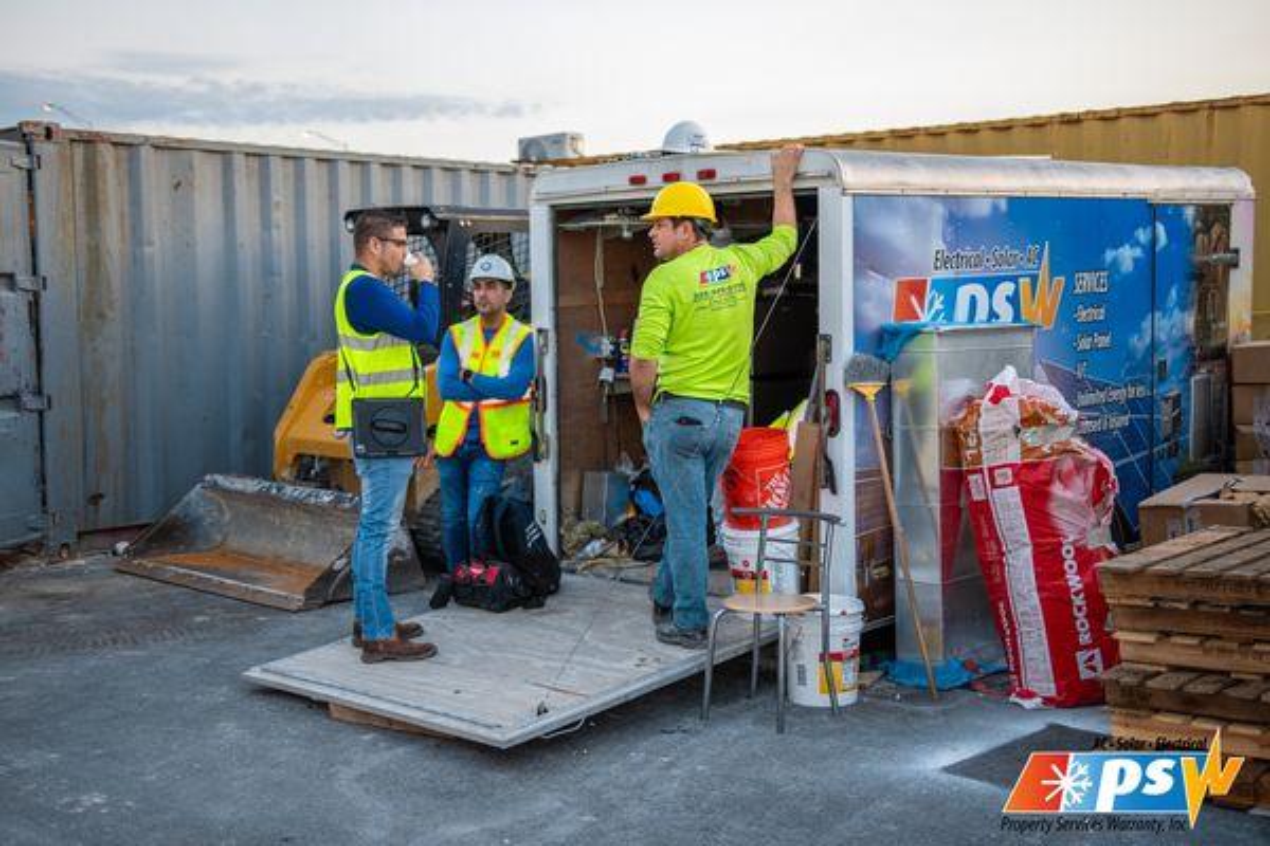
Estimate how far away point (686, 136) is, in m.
8.172
